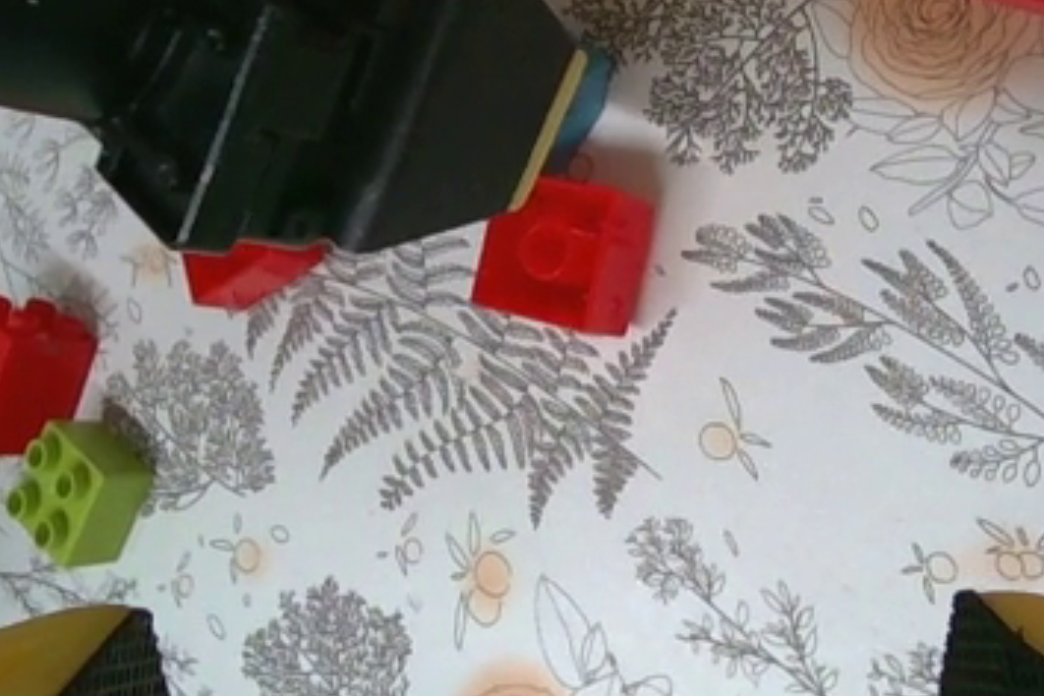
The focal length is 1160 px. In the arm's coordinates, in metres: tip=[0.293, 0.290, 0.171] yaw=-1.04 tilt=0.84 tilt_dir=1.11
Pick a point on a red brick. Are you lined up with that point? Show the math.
Red brick: at (567, 255)
Spot straight below the gripper: (966, 549)
Error right in the image ≈ -0.073 m
Error up in the image ≈ 0.063 m
Image right, in the arm's axes = (cos(yaw), sin(yaw)) = (cos(-1.04), sin(-1.04)) = (0.506, -0.862)
Image up, in the arm's axes = (-sin(yaw), cos(yaw)) = (0.862, 0.506)
Move = error right × image right + error up × image up = -0.073 × (0.506, -0.862) + 0.063 × (0.862, 0.506) = (0.017, 0.095) m
New position = tip + move = (0.293, 0.290) + (0.017, 0.095) = (0.310, 0.385) m
Distance to move = √(0.017² + 0.095²) = 0.097 m
Lined up (within 0.02 m)? 0.097 ≥ 0.02, so no
